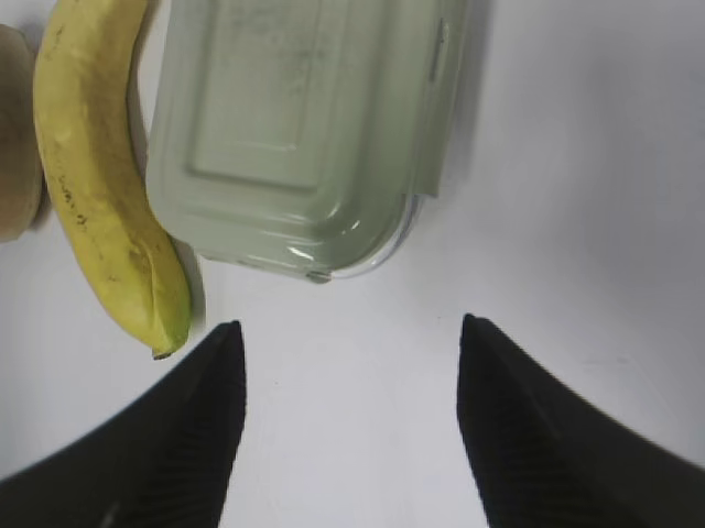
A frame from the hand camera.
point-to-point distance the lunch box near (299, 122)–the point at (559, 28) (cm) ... 9.9
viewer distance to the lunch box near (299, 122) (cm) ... 16.9
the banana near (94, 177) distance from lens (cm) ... 24.5
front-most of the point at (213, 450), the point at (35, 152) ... point at (213, 450)
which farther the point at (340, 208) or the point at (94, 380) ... point at (94, 380)
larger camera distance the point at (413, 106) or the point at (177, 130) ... point at (177, 130)
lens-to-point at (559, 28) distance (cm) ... 19.2
